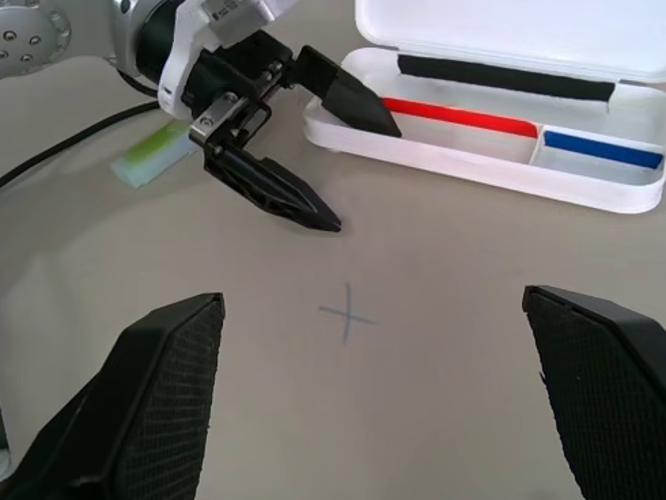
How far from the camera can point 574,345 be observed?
3.32 inches

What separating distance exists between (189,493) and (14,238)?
0.283 m

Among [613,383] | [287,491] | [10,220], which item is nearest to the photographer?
[613,383]

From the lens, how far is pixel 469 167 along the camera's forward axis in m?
0.280

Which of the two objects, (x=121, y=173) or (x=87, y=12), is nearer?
(x=87, y=12)

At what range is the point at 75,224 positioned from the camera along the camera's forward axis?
307 mm

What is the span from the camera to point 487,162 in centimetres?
27.5

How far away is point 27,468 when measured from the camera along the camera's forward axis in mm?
58

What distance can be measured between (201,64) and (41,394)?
173 millimetres

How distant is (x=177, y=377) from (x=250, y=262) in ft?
0.640

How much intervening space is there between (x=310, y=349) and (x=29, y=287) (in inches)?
6.29

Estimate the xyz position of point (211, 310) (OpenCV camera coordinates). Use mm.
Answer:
(-22, 11, 95)

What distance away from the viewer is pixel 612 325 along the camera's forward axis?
0.075 metres

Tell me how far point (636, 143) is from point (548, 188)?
0.189 ft

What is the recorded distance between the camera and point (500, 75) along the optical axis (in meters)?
0.321

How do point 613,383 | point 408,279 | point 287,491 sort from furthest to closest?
point 408,279 → point 287,491 → point 613,383

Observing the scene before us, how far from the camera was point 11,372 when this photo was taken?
25.0 centimetres

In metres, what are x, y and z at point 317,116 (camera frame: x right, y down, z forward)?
(-0.009, -0.081, 0.324)

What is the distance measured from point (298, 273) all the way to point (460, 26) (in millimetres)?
179

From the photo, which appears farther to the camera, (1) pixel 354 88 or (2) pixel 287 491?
(1) pixel 354 88

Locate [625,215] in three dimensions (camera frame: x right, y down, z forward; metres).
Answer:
(0.142, -0.017, 0.257)

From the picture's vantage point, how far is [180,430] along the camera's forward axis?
0.075 metres

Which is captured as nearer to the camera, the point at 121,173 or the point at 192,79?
the point at 192,79
